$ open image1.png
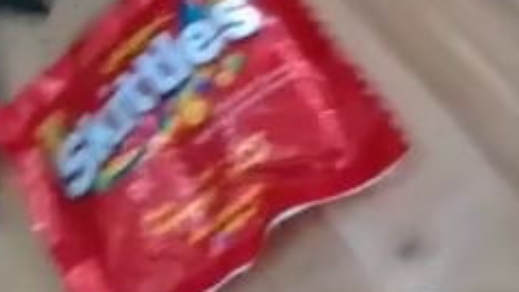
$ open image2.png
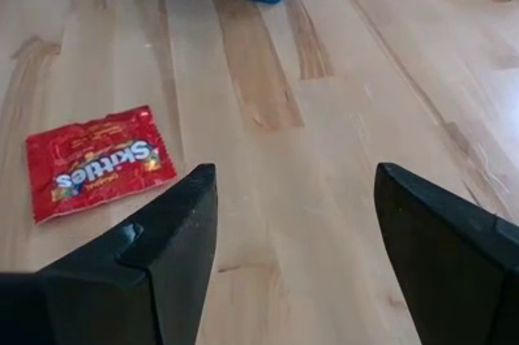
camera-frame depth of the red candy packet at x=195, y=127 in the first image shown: 153 mm.
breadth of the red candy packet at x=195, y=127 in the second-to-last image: 80 mm.
